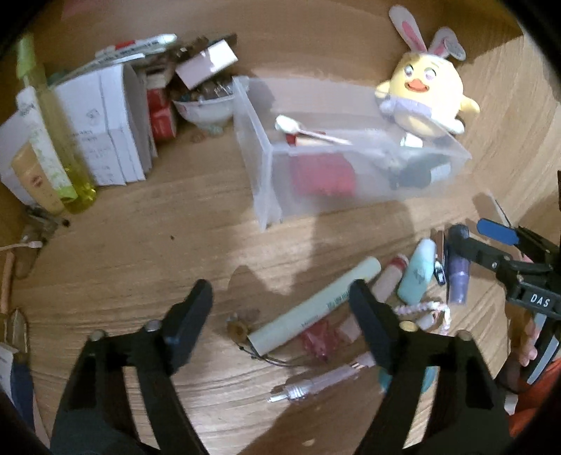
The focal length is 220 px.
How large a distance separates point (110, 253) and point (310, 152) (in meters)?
0.18

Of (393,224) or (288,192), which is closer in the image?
(288,192)

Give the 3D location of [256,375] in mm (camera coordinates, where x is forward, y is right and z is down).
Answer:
(109, -15, 92)

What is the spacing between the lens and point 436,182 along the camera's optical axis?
0.669ft

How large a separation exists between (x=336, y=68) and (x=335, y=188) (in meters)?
0.30

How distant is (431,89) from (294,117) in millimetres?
254

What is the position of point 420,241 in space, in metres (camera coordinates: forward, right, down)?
(0.172, 0.132, 0.014)

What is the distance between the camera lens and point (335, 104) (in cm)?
25.6

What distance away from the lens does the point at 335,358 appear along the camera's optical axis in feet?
0.39

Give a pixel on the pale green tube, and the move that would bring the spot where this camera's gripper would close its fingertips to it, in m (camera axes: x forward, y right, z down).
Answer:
(315, 306), offset (-0.003, 0.022, 0.015)

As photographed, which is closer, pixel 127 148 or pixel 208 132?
pixel 127 148

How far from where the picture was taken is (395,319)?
71 mm

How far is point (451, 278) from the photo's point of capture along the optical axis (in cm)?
14.5

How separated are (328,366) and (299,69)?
1.323 feet

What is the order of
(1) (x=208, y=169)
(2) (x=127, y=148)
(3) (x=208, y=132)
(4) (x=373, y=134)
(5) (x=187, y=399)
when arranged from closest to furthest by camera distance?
(5) (x=187, y=399)
(2) (x=127, y=148)
(1) (x=208, y=169)
(3) (x=208, y=132)
(4) (x=373, y=134)

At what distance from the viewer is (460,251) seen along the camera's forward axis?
0.15m

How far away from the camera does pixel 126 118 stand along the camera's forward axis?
13.7 centimetres

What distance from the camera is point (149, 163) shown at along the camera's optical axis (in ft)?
0.68
